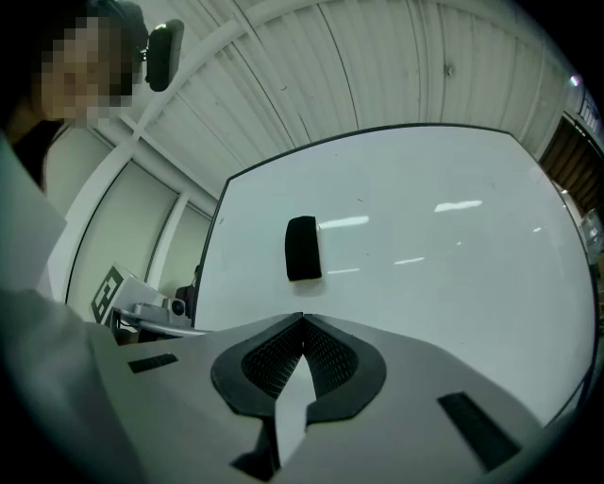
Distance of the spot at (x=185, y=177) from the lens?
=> 110.4 cm
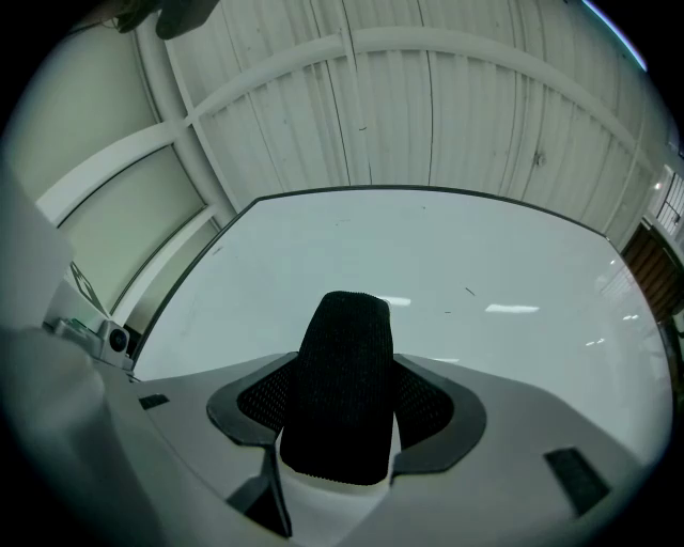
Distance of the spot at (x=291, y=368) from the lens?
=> 9.6 cm
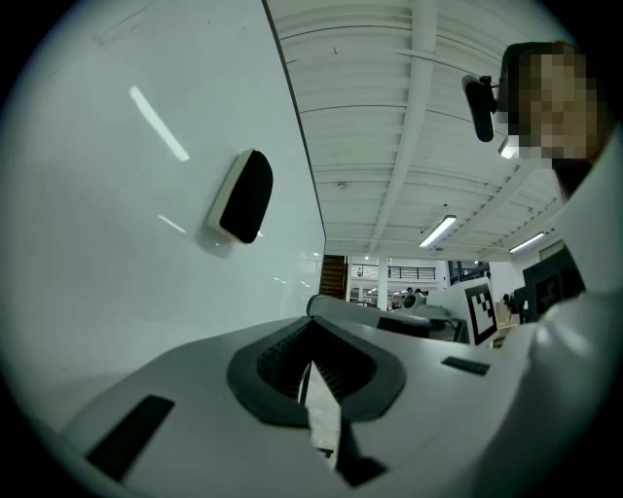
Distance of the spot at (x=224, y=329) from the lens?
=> 16.9 cm
